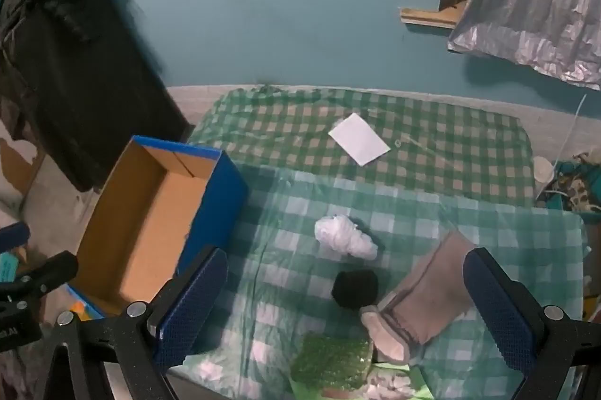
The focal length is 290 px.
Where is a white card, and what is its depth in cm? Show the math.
Location: (359, 141)
Edge pixels: (346, 152), (372, 129)
Span in the image = √((372 − 346)² + (152 − 129)²) = 35 px
Actual span ≈ 11.7 cm
Distance from the camera = focal length × actual span ÷ span in the image = 290 × 11.7 ÷ 35 = 96.9 cm
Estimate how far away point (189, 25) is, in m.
0.835
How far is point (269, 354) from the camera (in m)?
0.344
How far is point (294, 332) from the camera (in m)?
0.362
